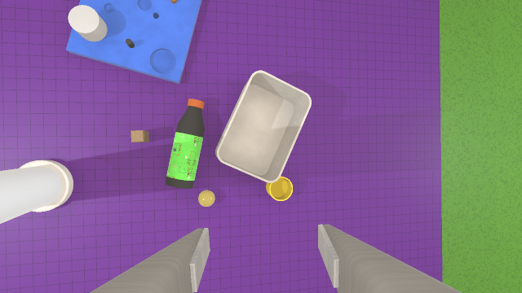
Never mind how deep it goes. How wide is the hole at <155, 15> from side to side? 1.1 centimeters
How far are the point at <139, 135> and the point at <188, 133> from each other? 8.1 centimeters
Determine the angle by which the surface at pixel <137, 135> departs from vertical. 90 degrees
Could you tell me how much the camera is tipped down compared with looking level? 79 degrees
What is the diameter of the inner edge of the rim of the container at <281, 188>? 4.3 centimeters
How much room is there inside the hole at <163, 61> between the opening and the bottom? 0.6 centimeters
